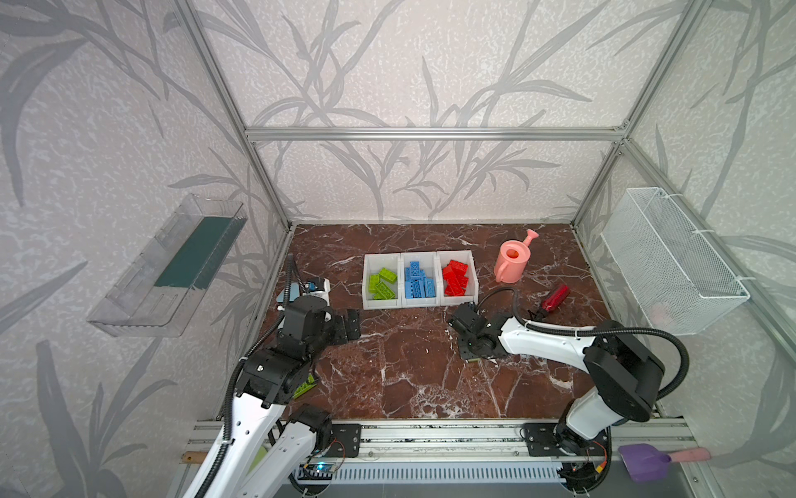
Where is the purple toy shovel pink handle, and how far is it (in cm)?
(644, 462), 71.5 cm
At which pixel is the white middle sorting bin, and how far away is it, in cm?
(425, 260), 106.3 cm
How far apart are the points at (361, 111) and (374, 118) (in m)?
0.043
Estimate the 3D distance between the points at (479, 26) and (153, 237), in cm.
90.2
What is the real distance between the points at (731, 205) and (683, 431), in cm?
56.8
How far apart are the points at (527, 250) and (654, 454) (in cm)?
58.7
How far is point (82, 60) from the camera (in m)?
0.518
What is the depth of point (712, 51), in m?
0.705
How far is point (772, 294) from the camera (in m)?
0.586
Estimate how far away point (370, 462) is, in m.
0.726
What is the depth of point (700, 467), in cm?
72.8
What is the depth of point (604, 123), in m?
0.956
